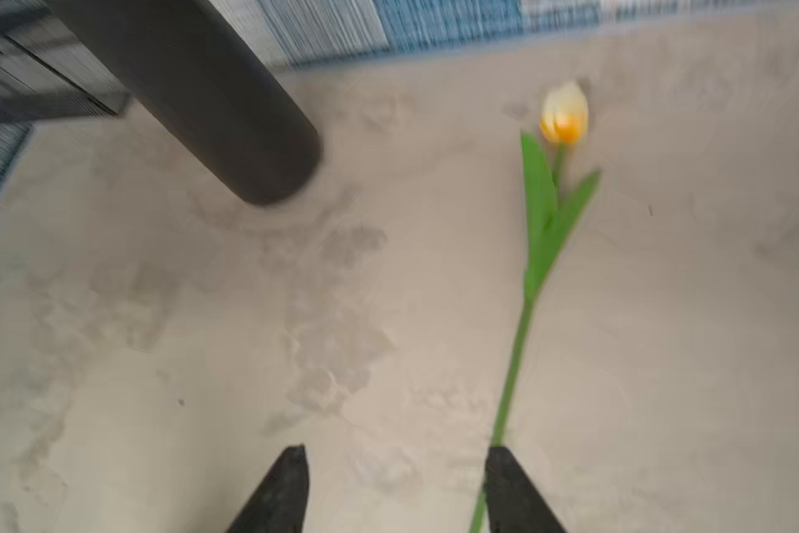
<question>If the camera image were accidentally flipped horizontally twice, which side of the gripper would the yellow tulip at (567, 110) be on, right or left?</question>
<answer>right</answer>
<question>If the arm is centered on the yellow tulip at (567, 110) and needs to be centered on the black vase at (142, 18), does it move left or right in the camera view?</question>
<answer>left</answer>
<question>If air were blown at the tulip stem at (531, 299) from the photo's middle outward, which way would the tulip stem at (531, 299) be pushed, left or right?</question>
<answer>right</answer>
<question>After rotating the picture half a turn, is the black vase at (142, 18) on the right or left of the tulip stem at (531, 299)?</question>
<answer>right</answer>
